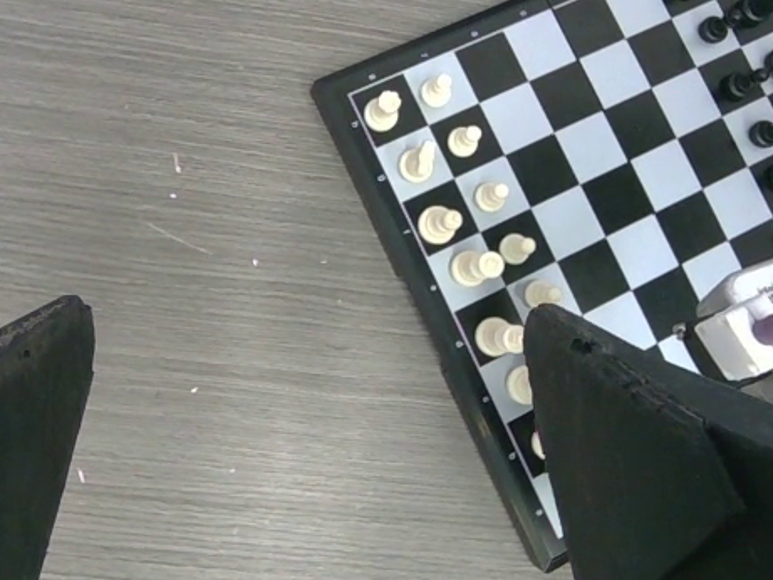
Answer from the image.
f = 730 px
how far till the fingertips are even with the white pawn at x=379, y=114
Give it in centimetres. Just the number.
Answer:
20.6
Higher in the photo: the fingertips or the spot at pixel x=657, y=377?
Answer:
the fingertips
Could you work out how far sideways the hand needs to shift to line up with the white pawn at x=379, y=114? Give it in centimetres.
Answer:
3.5 to the right
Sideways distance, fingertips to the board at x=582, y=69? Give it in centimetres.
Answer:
14.9 to the right
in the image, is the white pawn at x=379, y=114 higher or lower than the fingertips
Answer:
higher
